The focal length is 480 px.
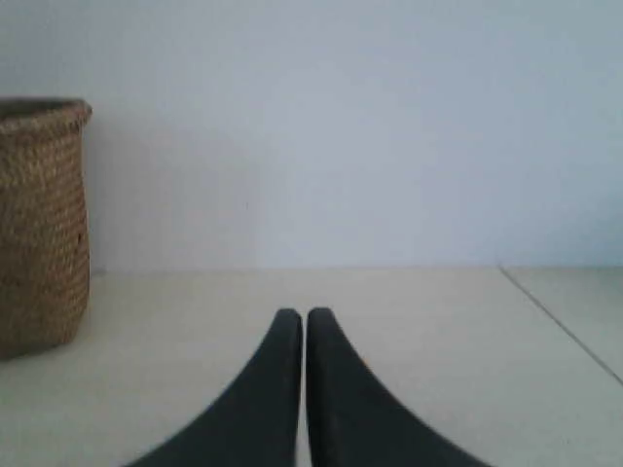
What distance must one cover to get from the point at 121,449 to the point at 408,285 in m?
0.416

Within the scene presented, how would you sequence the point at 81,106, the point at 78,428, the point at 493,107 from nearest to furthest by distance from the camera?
the point at 78,428 → the point at 81,106 → the point at 493,107

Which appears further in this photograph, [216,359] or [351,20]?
[351,20]

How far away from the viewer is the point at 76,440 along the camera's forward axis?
1.313 feet

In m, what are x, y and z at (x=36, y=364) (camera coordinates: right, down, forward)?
(-0.278, 0.156, 0.493)

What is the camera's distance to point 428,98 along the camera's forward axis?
64.5cm

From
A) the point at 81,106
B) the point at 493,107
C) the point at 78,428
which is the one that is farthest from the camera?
the point at 493,107

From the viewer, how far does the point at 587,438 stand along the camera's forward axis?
0.411 metres

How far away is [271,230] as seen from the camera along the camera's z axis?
68.9 centimetres

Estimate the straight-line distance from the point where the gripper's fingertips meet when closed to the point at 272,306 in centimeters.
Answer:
50.1

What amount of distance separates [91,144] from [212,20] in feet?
0.728

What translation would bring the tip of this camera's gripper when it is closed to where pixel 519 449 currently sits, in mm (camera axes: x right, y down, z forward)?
(173, 164, 279)

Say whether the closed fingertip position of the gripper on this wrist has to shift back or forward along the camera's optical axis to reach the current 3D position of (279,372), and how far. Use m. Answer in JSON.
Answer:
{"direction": "back", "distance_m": 0.036}

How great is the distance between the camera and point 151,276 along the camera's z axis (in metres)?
0.688

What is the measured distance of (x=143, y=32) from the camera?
1.907 feet

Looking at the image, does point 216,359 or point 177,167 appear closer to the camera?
point 216,359

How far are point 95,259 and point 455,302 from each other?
1.627 feet

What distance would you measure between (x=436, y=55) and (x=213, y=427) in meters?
0.630

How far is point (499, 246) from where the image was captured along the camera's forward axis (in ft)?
2.413

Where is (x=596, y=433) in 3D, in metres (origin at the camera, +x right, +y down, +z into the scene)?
(0.246, 0.191, 0.416)

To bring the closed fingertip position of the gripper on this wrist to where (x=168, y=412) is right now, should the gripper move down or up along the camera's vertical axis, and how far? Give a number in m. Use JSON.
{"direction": "down", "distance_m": 0.148}

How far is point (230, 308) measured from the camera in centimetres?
60.4

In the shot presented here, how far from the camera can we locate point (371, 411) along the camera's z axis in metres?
0.073

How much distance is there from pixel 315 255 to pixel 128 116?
31.9 centimetres

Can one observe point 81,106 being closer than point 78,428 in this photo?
No

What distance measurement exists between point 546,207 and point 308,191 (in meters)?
0.358

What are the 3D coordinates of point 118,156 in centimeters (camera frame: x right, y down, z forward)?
(-25.1, -7.3, 63.1)
